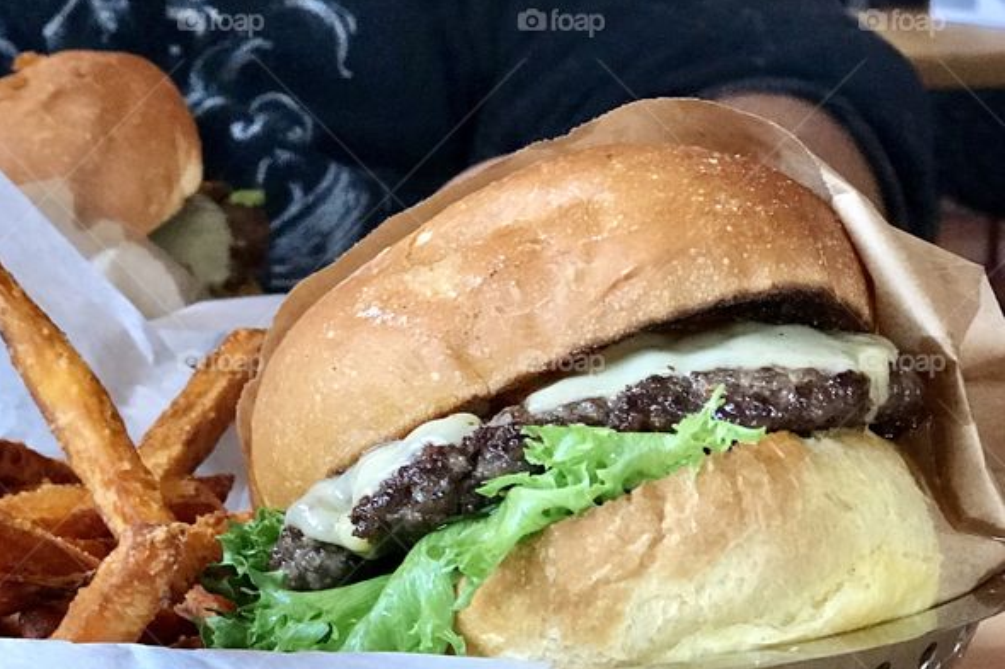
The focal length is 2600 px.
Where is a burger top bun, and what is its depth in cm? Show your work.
Location: (542, 293)
Edges: (251, 400), (823, 201)
Apparent size = √((823 - 251)² + (400 - 201)²) = 606 px
Physical size ≈ 10.6 cm
Depth = focal length × physical size / apparent size = 2600 × 10.6 / 606 = 45.5 cm
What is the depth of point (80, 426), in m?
0.486
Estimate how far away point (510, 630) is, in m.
0.434
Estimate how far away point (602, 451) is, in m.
0.428
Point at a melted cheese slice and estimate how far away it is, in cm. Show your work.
Location: (591, 385)
Edges: (290, 508), (893, 344)
Apparent size = √((893 - 290)² + (508 - 344)²) = 625 px
Physical size ≈ 10.8 cm
Depth = focal length × physical size / apparent size = 2600 × 10.8 / 625 = 44.9 cm
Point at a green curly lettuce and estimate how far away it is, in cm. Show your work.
Location: (452, 545)
Edges: (206, 642), (763, 433)
Apparent size = √((763 - 206)² + (642 - 433)²) = 595 px
Physical size ≈ 10.0 cm
Depth = focal length × physical size / apparent size = 2600 × 10.0 / 595 = 43.7 cm
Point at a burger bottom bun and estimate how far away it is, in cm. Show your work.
Location: (719, 559)
Edges: (457, 623), (934, 511)
Apparent size = √((934 - 457)² + (623 - 511)²) = 490 px
Physical size ≈ 8.1 cm
Depth = focal length × physical size / apparent size = 2600 × 8.1 / 490 = 43.0 cm
